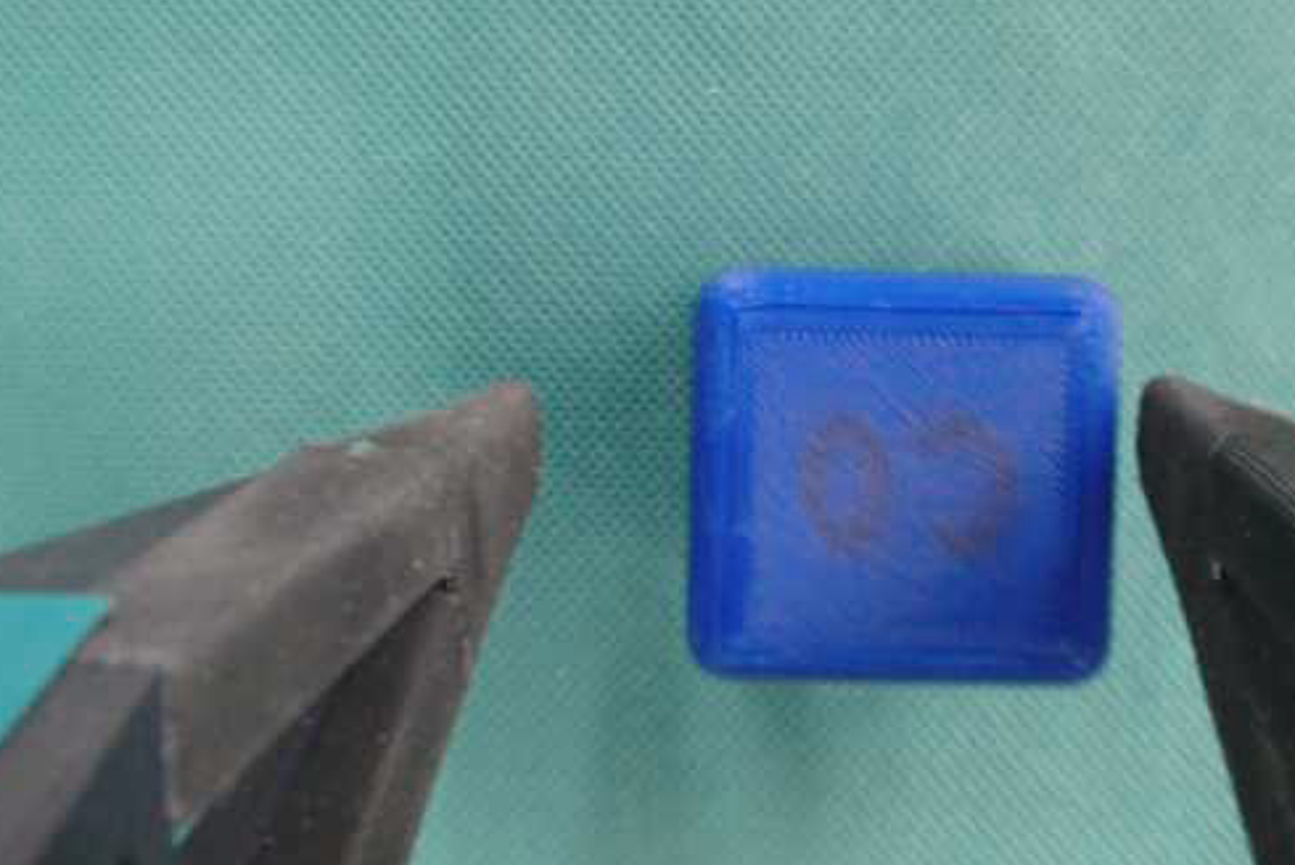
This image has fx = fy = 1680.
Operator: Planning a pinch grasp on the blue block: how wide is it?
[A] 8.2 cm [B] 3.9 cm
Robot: B
